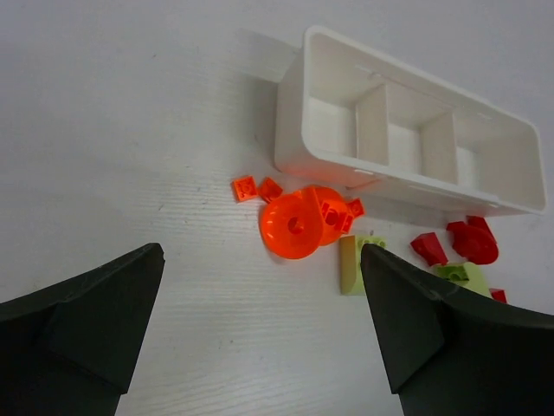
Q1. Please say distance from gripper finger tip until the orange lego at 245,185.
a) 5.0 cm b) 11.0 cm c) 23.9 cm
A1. b)

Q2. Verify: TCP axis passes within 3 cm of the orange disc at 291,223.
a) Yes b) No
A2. b)

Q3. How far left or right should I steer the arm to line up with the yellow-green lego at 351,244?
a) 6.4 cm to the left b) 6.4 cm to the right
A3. b)

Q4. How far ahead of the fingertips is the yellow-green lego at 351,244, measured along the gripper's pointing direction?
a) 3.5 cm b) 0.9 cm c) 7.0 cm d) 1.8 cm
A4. c)

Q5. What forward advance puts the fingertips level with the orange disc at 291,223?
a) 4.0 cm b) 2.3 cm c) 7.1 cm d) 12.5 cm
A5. c)

